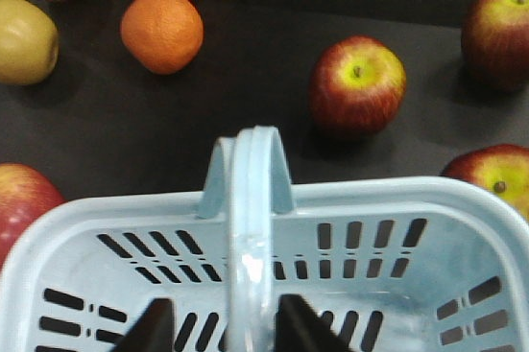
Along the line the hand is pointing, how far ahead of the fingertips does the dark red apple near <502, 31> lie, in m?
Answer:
roughly 0.259 meters
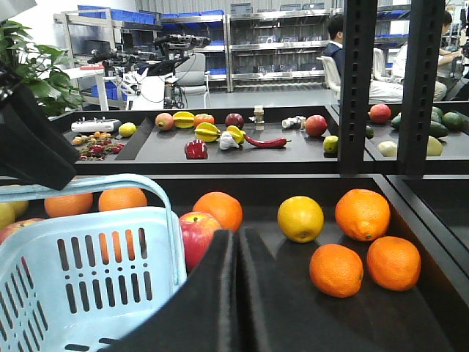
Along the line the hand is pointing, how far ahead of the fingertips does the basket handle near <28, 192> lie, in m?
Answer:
roughly 0.189 meters
